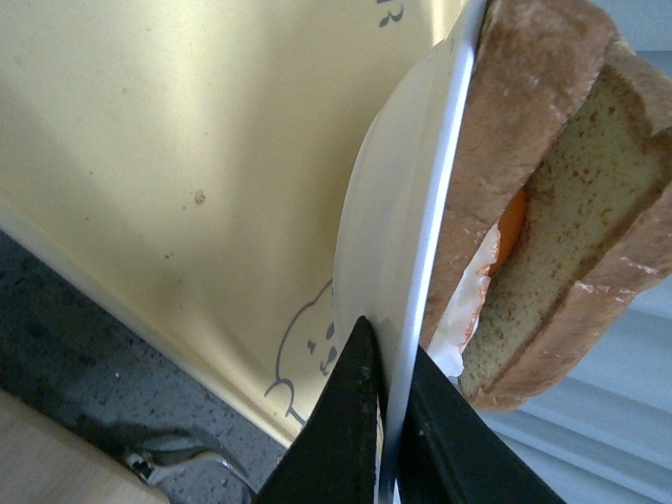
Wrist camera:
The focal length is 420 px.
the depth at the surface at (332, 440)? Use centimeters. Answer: Roughly 6.3 cm
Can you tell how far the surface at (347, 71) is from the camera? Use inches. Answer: Roughly 6.0 in
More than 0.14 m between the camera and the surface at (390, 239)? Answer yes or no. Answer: No
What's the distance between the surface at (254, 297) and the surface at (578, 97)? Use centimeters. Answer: Roughly 10.3 cm
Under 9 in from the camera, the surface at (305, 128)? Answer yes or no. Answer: Yes
